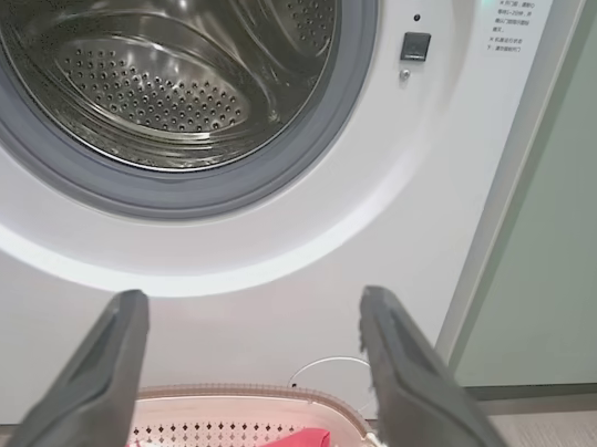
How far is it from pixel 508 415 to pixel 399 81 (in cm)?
53.9

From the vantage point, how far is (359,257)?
55.2 centimetres

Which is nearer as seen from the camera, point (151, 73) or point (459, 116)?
point (459, 116)

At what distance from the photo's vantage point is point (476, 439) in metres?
0.07

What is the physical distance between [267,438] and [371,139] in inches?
13.29

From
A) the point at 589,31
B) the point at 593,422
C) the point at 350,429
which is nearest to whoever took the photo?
the point at 589,31

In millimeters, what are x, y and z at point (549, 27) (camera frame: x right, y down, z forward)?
(204, -161, 459)

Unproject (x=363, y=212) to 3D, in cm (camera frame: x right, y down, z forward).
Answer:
(6.2, -1.0, 53.3)

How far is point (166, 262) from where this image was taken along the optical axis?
55.1 cm

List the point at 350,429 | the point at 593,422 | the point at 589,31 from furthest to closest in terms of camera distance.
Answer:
the point at 593,422
the point at 350,429
the point at 589,31

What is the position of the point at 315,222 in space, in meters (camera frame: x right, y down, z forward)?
(0.015, -0.001, 0.545)

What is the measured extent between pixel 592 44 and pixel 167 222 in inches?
15.95

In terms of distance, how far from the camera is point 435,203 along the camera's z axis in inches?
20.76

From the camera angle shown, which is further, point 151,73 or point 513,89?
point 151,73

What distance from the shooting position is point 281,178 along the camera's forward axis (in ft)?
1.69

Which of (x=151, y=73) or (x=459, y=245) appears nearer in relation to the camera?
(x=459, y=245)

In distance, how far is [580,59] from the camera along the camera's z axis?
475 mm

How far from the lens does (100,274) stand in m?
0.54

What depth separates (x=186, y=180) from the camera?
1.729ft

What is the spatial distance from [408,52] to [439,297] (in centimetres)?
26.6

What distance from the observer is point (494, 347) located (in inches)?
26.09

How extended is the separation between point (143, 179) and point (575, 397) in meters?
0.70

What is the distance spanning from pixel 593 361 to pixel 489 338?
0.17 metres
